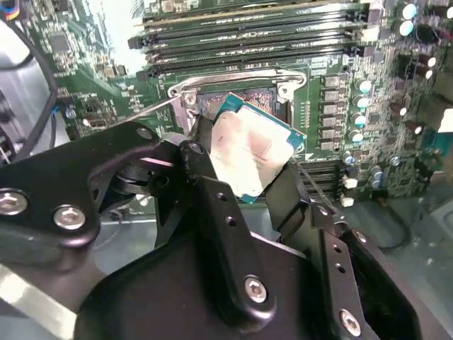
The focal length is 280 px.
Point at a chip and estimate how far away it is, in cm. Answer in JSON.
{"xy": [59, 42], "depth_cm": 19.7}
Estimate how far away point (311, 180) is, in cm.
24.9
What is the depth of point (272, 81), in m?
0.20
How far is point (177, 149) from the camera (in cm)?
11.9
